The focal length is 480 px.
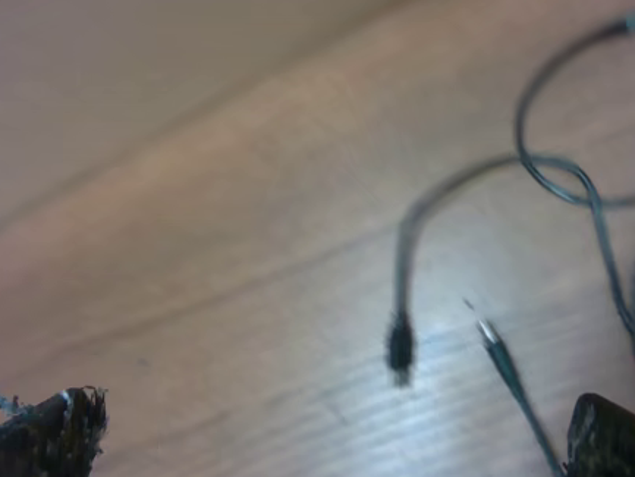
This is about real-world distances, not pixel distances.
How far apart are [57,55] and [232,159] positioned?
0.14 meters

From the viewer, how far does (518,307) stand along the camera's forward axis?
29.8 cm

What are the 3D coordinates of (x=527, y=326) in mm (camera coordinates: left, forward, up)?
(-133, 294, -56)

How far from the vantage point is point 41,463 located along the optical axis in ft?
0.27

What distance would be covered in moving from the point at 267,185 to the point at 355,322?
13.5 cm

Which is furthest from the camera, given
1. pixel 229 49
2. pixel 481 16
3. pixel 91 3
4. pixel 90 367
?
pixel 90 367

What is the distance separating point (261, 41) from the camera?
38.2 centimetres

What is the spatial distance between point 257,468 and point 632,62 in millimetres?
380

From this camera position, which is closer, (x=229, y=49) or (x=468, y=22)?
(x=468, y=22)

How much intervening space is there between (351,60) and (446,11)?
0.08m

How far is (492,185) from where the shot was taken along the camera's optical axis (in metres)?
0.32

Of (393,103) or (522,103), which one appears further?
(393,103)

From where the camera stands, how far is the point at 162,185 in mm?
438

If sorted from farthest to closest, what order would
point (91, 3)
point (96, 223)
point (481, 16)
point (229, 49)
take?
point (96, 223) → point (229, 49) → point (481, 16) → point (91, 3)

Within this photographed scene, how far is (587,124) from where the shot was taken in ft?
1.01

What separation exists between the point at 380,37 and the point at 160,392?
1.107ft

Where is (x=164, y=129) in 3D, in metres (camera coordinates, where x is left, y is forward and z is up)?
(0.140, 0.446, 0.100)

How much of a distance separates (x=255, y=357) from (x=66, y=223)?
0.820 ft

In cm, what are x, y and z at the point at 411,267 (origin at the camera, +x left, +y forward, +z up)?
(-6.6, 33.1, -2.1)

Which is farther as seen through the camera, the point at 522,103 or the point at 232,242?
the point at 232,242

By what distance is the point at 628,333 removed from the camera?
0.27m

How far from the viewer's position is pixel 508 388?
29.0 cm

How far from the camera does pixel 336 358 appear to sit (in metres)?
0.34
